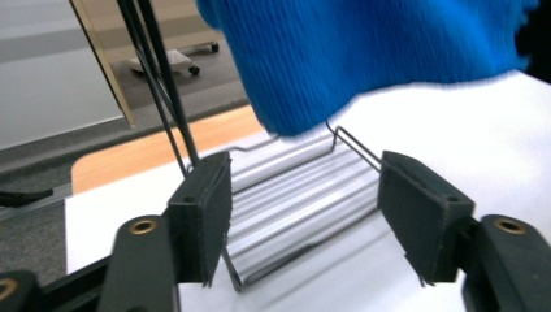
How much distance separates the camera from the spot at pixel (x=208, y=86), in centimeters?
The depth is 161.9 centimeters.
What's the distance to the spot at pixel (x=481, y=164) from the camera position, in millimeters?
Somewhere near 376 millimeters.
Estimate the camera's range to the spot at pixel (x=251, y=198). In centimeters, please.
Depth: 33.1 centimeters.
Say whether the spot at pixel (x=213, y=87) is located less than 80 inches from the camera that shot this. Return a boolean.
true
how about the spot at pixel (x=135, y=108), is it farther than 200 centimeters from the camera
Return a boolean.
false
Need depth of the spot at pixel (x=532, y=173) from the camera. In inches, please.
14.4 inches or so.
